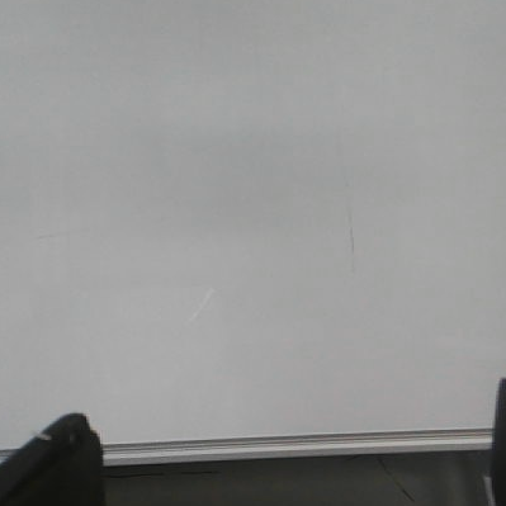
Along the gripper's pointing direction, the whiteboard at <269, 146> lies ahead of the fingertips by 24.2cm.
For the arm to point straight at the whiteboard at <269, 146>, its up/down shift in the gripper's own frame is 2.2cm up.
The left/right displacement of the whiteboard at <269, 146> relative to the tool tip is 1.5cm left.
